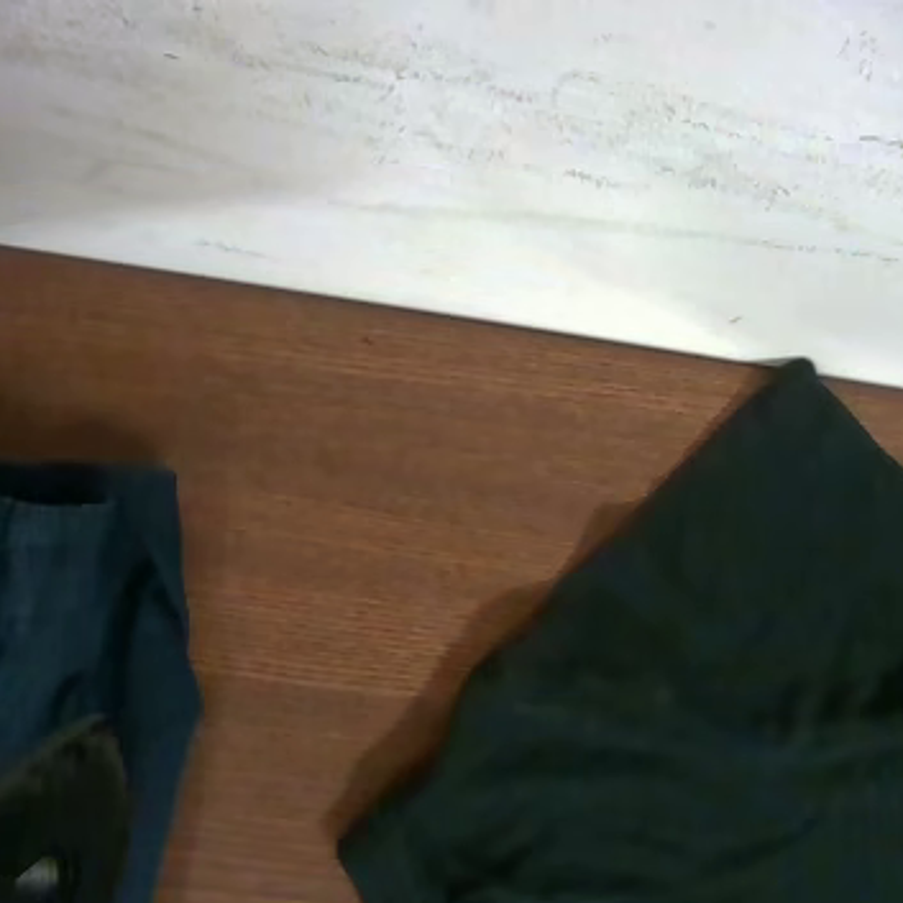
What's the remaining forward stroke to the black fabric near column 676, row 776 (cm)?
15.3 cm.
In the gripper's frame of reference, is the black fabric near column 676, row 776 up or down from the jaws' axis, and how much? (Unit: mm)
Down: 167 mm.
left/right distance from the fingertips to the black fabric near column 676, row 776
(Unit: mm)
Right: 53 mm.
